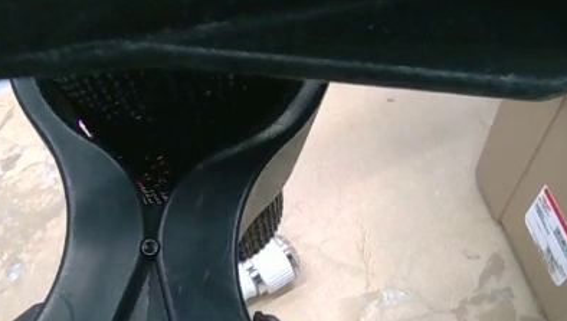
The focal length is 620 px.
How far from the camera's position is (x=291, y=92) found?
10.6 centimetres

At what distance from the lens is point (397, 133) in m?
0.557

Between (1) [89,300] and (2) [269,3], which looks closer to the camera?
(2) [269,3]

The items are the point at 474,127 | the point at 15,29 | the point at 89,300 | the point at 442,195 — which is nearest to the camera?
the point at 15,29

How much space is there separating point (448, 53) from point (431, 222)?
44.0 cm

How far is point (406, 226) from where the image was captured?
492mm

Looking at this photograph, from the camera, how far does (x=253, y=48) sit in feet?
0.218

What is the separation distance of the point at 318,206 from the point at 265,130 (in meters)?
0.398

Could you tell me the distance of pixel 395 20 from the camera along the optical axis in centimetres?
7.0

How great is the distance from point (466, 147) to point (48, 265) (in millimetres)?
356

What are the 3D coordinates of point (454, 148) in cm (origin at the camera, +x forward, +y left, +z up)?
(54.8, -14.0, 0.8)

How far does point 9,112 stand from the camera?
551mm

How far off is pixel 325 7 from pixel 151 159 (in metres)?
0.048

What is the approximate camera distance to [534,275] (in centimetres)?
44.7

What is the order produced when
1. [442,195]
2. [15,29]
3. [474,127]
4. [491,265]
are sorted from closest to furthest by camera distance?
[15,29]
[491,265]
[442,195]
[474,127]

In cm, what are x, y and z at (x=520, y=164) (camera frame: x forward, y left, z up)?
(44.7, -15.7, -0.5)

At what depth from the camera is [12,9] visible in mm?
57

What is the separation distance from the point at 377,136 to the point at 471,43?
484 millimetres

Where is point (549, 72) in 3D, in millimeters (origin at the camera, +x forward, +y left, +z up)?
(74, -29, 9)

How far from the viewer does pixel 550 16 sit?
7.3 centimetres

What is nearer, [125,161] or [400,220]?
[125,161]

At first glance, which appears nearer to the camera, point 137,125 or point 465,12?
point 465,12

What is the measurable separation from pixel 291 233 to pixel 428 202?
11.3 centimetres
